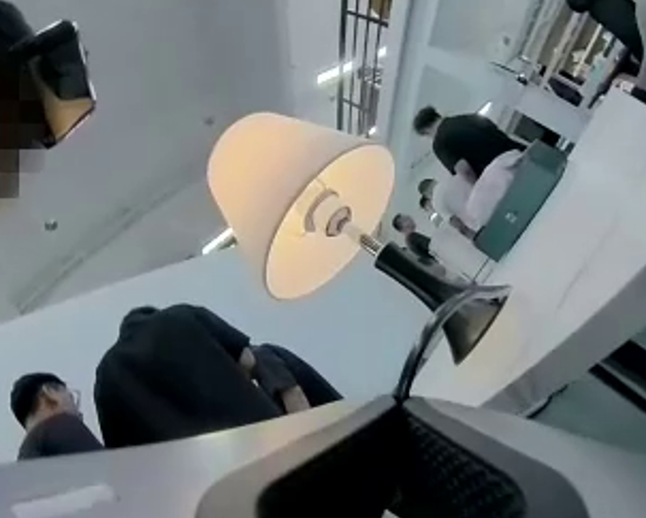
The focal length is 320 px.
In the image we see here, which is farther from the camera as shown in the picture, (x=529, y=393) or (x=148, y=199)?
(x=148, y=199)

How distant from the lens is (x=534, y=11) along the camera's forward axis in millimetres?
2130

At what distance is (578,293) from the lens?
0.099 m

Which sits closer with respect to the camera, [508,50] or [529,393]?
[529,393]

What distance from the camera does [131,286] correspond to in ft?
8.309

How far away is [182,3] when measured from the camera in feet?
11.903

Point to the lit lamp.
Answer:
(293,205)

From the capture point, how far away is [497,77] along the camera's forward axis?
94.82 inches

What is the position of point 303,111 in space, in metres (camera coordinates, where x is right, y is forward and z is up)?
(-0.465, 6.104, 2.871)

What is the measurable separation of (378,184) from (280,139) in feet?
0.462

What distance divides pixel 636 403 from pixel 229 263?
2.599 metres

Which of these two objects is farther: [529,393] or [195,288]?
[195,288]

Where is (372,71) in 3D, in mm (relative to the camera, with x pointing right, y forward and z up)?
(549, 3841, 2474)

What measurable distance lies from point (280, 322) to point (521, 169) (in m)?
1.959

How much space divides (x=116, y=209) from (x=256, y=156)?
6.179 meters

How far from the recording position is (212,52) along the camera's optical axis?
4383 mm

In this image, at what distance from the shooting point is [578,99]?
225.1 centimetres

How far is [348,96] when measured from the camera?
4453 millimetres
